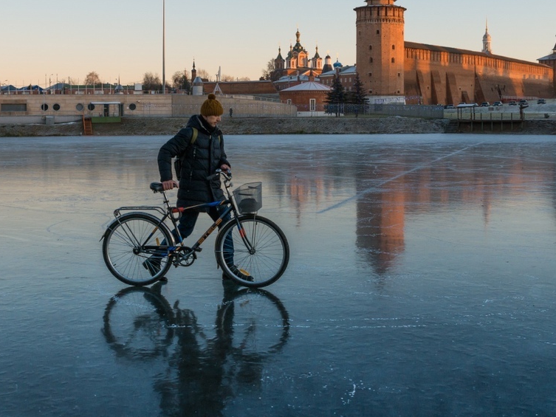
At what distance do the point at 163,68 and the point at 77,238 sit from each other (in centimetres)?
6026

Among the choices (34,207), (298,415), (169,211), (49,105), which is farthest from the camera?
(49,105)

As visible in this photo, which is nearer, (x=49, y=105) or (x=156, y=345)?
(x=156, y=345)

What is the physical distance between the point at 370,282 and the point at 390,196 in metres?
7.04

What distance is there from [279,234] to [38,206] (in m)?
6.79

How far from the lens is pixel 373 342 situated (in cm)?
508

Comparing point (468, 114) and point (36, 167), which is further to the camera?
point (468, 114)

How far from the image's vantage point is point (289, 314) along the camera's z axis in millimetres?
5828

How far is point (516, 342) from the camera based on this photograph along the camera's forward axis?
5.09 meters

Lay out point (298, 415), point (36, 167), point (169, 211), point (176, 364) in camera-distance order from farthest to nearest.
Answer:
point (36, 167)
point (169, 211)
point (176, 364)
point (298, 415)

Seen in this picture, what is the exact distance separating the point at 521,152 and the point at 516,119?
3994 centimetres

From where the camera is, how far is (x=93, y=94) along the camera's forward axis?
77.1 meters

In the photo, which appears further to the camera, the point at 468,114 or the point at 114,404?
the point at 468,114

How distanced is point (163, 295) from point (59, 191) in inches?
341

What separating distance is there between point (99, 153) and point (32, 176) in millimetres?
11450

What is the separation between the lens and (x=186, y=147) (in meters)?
6.64

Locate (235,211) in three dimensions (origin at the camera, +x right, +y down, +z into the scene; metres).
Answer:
(-0.37, 0.02, 6.63)

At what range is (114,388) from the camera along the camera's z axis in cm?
419

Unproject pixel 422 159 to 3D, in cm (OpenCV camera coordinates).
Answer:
(479, -164, 2570)

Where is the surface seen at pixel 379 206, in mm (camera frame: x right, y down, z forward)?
(1615, -37, 12394)

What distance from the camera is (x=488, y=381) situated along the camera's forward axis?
436 cm

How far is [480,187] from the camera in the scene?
15363mm

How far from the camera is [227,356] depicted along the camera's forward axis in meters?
4.81
